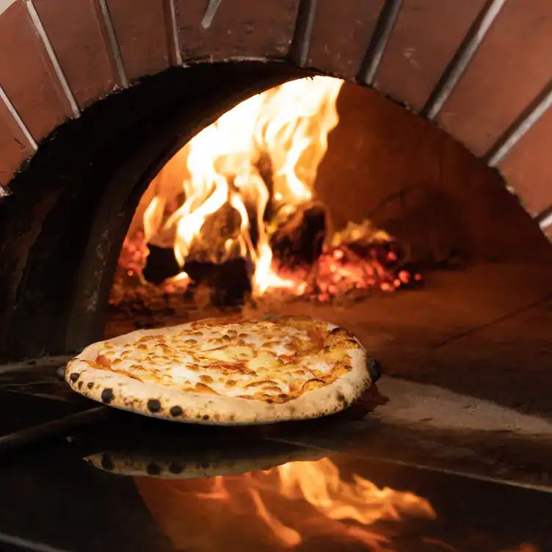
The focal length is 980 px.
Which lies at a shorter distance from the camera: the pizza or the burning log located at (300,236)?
Of the two, the pizza and the burning log located at (300,236), the one nearest the camera is the pizza.
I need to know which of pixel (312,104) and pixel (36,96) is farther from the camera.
Of pixel (312,104) and pixel (36,96), the one sitting further away is pixel (312,104).
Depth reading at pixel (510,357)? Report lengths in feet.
Measured from the camera, pixel (510,357) is 3.9 feet away.
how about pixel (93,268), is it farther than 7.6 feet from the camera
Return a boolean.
False
